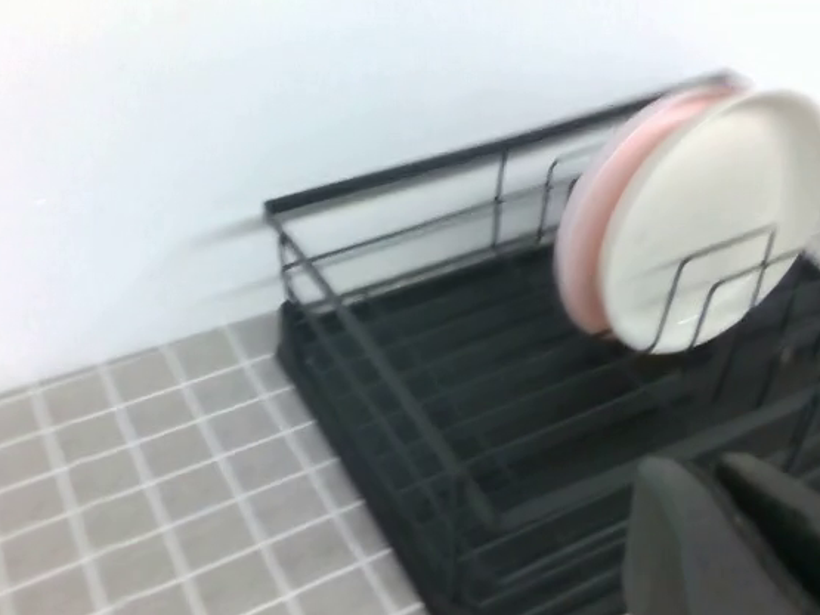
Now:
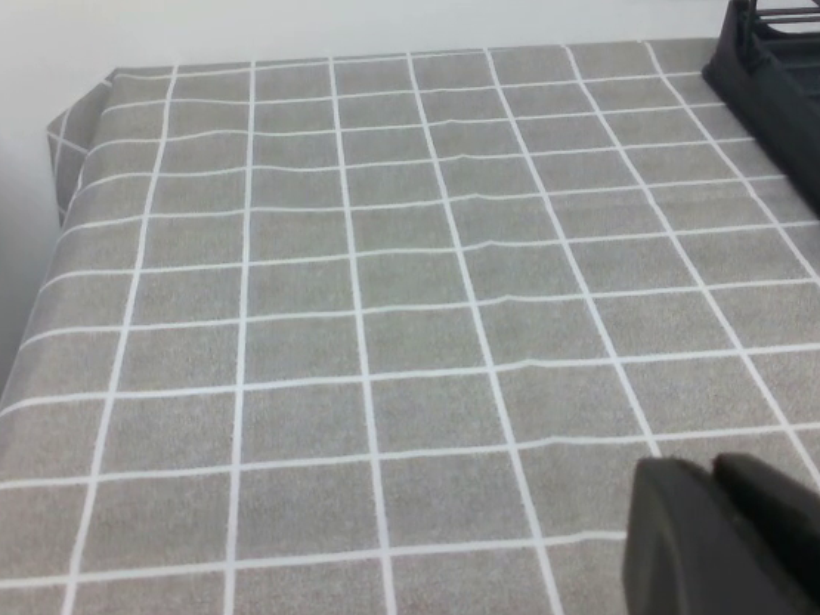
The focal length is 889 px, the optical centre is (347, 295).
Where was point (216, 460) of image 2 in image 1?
out of view
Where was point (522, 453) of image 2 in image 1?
out of view
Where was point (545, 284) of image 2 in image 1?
out of view
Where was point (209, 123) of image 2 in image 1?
out of view
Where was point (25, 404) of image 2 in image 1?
out of view
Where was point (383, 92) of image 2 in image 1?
[2, 444]
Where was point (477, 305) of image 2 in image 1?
out of view
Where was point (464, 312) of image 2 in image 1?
out of view
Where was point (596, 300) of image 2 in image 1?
out of view
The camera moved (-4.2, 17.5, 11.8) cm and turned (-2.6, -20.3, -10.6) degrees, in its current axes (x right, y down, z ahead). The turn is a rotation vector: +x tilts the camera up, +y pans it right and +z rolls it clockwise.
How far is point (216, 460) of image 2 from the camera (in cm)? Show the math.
Same point in image 1: out of view, so can't triangulate
Depth ≈ 31.3 cm
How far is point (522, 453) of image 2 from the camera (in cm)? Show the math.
Same point in image 1: out of view, so can't triangulate
Depth ≈ 30.3 cm
